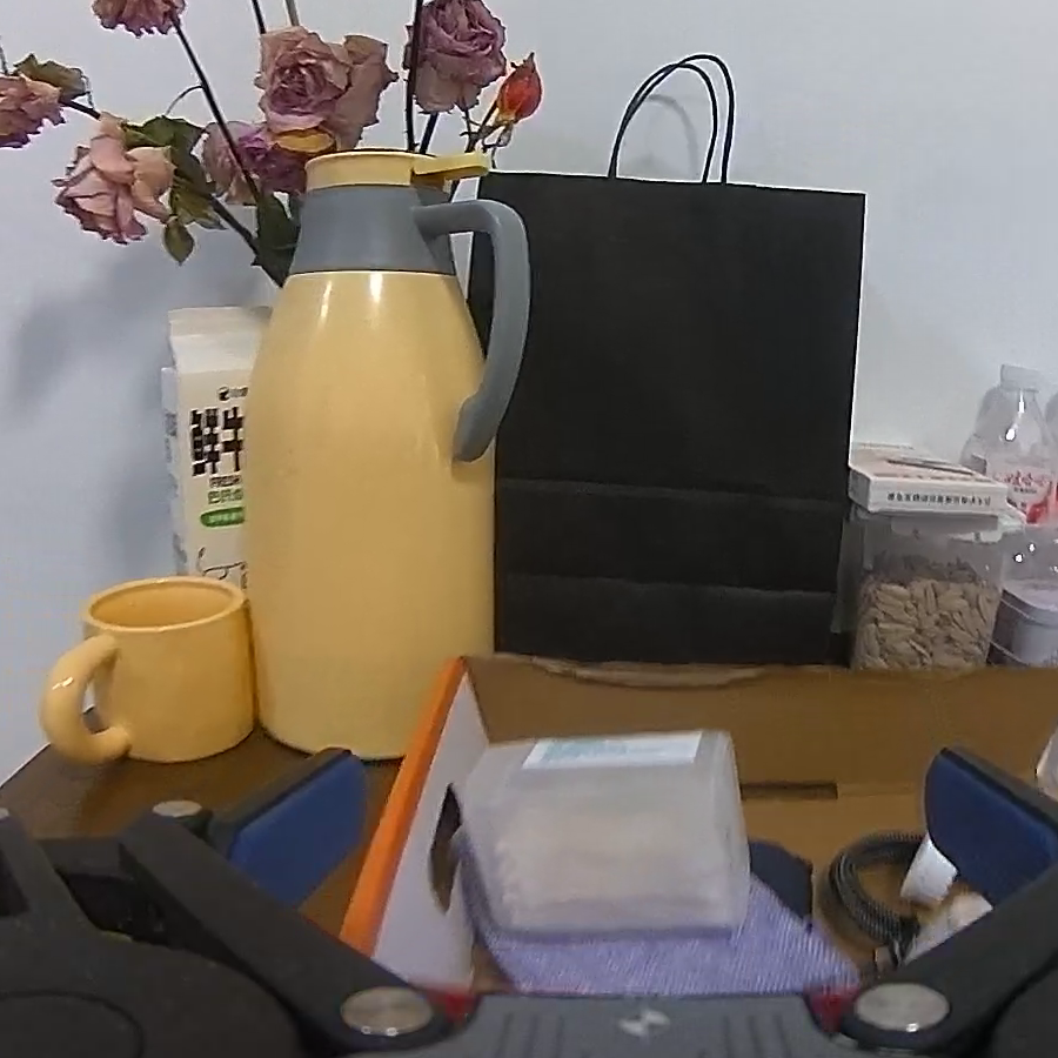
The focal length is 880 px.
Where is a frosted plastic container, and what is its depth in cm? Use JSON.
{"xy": [596, 832], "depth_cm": 26.9}
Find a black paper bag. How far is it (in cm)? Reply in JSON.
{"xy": [675, 429], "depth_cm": 56.5}
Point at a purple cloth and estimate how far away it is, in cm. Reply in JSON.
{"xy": [772, 955], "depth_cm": 26.2}
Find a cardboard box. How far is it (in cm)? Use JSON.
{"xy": [831, 748], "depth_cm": 43.2}
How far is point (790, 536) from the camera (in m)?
0.57
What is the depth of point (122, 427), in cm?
65.6
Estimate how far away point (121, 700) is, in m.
0.39
